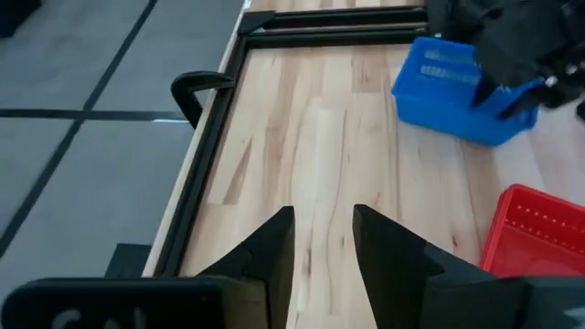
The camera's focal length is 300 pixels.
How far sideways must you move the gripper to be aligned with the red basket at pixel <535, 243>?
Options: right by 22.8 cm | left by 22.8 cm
right by 22.8 cm
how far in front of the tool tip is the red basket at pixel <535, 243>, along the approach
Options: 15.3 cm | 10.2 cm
15.3 cm
